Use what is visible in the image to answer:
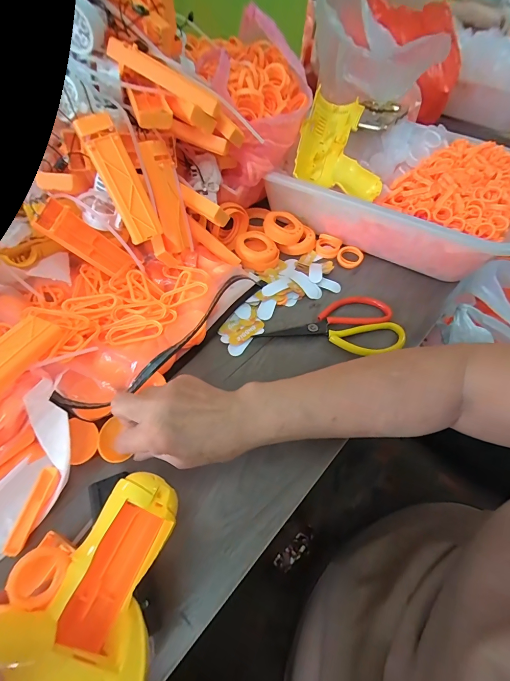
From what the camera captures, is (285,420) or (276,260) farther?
(276,260)

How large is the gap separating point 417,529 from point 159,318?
0.324m

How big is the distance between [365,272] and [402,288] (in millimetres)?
54

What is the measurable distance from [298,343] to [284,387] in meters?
0.106

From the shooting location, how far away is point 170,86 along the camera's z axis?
31.4 cm

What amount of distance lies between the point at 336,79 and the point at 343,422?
56.6 cm

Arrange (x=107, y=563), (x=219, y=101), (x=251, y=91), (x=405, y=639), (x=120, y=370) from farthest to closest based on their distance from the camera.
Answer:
(x=251, y=91) → (x=219, y=101) → (x=120, y=370) → (x=405, y=639) → (x=107, y=563)

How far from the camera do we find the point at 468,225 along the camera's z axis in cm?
40.8

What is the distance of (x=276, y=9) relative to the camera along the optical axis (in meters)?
0.795

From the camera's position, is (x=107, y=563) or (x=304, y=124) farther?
(x=304, y=124)

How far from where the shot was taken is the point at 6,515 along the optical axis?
258mm

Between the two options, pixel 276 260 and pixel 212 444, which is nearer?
pixel 212 444

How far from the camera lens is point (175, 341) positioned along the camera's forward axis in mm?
330

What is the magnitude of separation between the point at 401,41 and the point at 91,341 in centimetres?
75.5

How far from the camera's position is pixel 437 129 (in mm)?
491

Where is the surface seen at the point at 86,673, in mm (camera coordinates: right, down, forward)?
(-74, 147, 141)

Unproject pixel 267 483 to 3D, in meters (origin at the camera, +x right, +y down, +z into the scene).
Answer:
(0.011, 0.127, 0.285)

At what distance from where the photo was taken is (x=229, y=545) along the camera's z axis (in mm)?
256

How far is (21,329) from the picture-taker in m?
0.278

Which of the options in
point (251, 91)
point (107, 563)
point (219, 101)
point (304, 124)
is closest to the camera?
point (107, 563)

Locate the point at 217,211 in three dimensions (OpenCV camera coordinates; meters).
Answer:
(-0.042, -0.142, 0.354)

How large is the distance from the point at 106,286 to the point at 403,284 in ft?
1.252

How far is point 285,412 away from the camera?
0.257m
